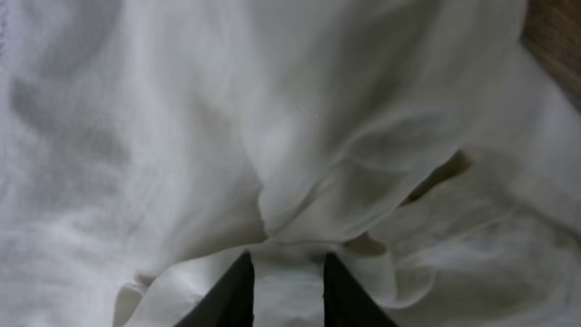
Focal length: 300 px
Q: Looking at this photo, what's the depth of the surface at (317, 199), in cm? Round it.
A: 9 cm, roughly.
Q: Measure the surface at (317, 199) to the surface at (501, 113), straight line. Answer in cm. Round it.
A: I get 6 cm.
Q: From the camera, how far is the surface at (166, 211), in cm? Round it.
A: Approximately 10 cm.
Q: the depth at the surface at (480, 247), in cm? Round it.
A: 10 cm or so.
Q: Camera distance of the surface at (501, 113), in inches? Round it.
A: Roughly 3 in.
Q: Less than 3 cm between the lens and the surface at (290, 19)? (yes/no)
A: No.
